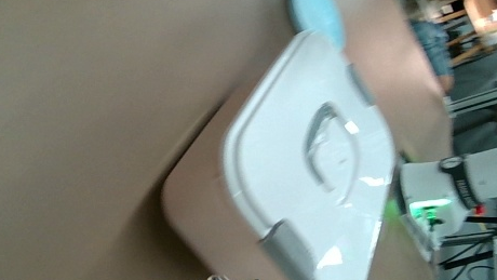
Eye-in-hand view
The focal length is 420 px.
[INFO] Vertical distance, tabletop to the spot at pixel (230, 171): 15cm.
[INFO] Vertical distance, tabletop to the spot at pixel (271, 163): 16cm.
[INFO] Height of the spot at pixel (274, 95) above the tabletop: 16cm.
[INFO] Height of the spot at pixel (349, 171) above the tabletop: 16cm.
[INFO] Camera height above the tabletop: 39cm.
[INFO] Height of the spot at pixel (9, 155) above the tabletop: 0cm.
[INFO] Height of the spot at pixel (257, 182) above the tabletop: 16cm.
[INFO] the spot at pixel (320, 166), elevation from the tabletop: 16cm.
